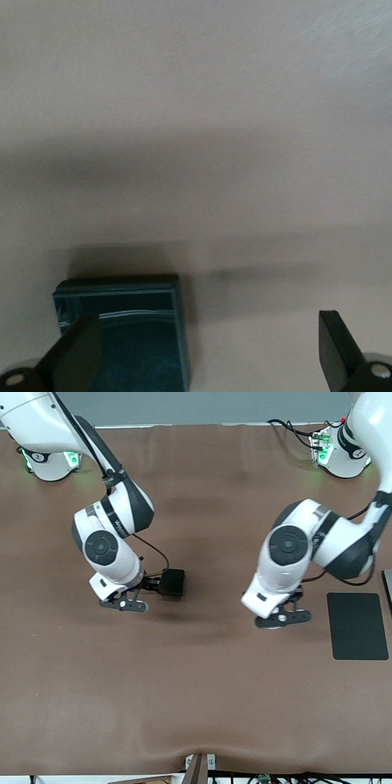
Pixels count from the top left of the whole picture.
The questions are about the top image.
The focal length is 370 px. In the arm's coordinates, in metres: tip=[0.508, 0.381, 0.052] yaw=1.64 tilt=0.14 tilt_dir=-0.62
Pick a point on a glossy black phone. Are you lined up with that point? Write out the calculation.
Glossy black phone: pixel (132, 340)
Where the gripper would land: (223, 264)
Gap right in the picture ~ -0.053 m
Gap up in the picture ~ -0.042 m
Picture right, in the arm's axes = (cos(yaw), sin(yaw)) = (cos(1.64), sin(1.64)) = (-0.069, 0.998)
Picture up, in the arm's axes = (-sin(yaw), cos(yaw)) = (-0.998, -0.069)
Move = gap right * picture right + gap up * picture up = -0.053 * (-0.069, 0.998) + (-0.042) * (-0.998, -0.069) = (0.046, -0.050) m
Goal = tip + move = (0.508, 0.381) + (0.046, -0.050) = (0.554, 0.331) m
Length of the move = sqrt(0.046**2 + (-0.050)**2) = 0.068 m
Lined up (within 0.02 m)? 0.068 >= 0.02, so no
